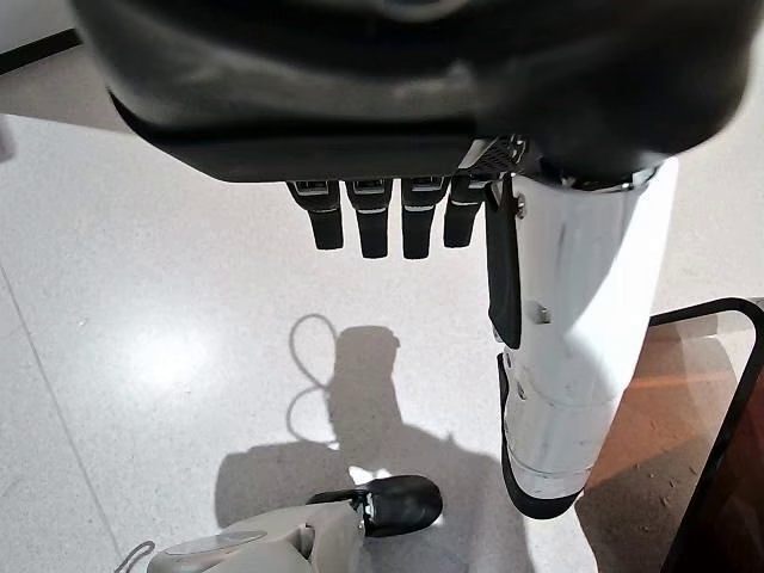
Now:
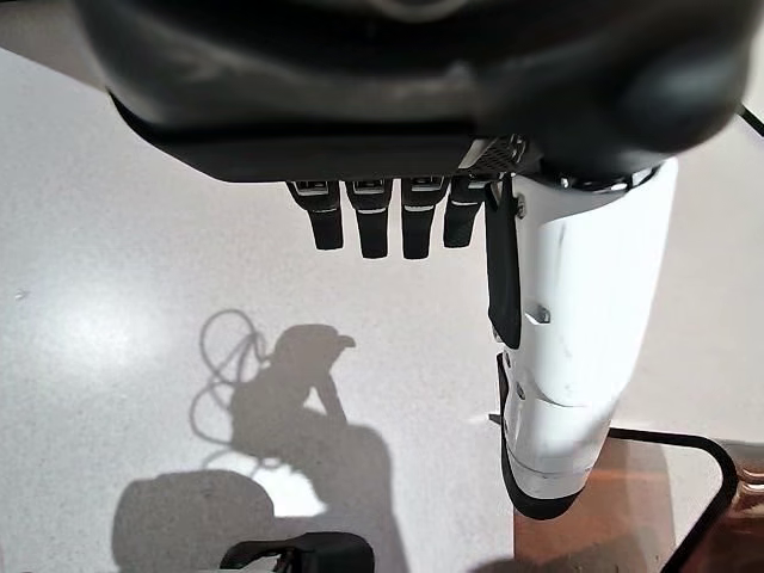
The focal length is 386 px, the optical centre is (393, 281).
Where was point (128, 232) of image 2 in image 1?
[159, 248]
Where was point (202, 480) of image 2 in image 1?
[271, 449]
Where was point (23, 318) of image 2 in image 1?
[89, 341]
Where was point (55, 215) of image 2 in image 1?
[95, 248]
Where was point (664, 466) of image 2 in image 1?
[727, 364]
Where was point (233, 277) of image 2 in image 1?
[258, 267]
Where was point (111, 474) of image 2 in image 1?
[192, 458]
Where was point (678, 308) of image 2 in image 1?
[716, 200]
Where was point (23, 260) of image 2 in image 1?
[78, 292]
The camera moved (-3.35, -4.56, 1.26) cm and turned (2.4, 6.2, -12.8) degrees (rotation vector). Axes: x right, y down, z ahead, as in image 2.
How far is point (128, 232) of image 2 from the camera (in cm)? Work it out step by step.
In image 1: (159, 248)
Lens distortion: small
With the camera's turn undone = (159, 248) rotated by (-2.4, -6.2, 12.8) degrees = (112, 203)
Parallax in y = 203 - 232 = -29 px
Pixels from centre = 203 - 281 = -78 px
Depth = (focal length * move down - pixels from centre * move ahead) / parallax = (386 * (-4.56) - (-78) * 1.26) / (-29) = (-1760.16 - (-98.28)) / (-29) = -1661.88 / (-29) = 57.3 cm
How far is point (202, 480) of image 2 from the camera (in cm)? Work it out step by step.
In image 1: (271, 449)
Lens distortion: small
With the camera's turn undone = (271, 449) rotated by (-2.4, -6.2, 12.8) degrees = (182, 439)
Parallax in y = 439 - 480 = -41 px
Pixels from centre = 439 - 281 = 158 px
Depth = (focal length * move down - pixels from centre * move ahead) / parallax = (386 * (-4.56) - 158 * 1.26) / (-41) = (-1760.16 - 199.08) / (-41) = -1959.24 / (-41) = 47.8 cm
